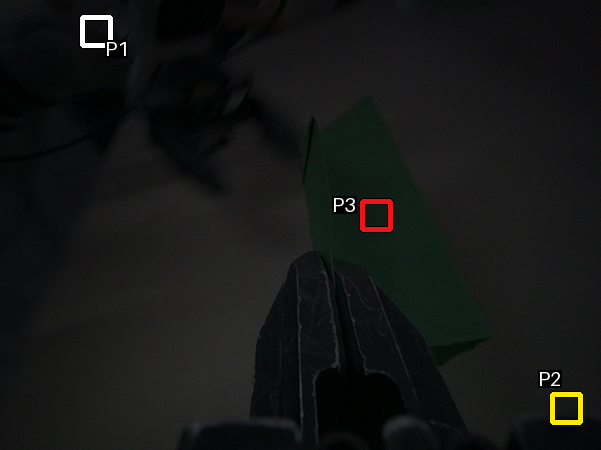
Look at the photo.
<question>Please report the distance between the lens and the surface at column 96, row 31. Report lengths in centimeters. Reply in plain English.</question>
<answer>Around 26.8 centimetres.</answer>
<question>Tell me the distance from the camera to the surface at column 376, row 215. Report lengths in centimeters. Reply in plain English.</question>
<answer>Looks like 13.8 centimetres.</answer>
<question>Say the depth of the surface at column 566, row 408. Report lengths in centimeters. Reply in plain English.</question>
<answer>Its depth is about 12.1 centimetres.</answer>
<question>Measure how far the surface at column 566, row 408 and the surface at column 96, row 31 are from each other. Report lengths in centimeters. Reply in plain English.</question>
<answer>34.7 centimetres</answer>
